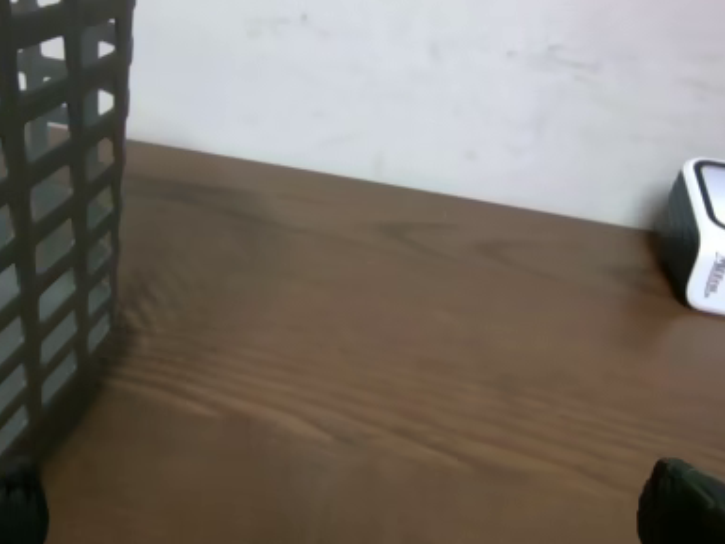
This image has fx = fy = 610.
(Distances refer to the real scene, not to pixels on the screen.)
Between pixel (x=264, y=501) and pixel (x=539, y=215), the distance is 0.41 meters.
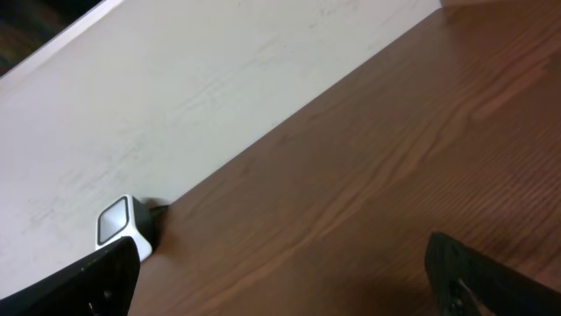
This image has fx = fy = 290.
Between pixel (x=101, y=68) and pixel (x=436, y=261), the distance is 0.58 meters.
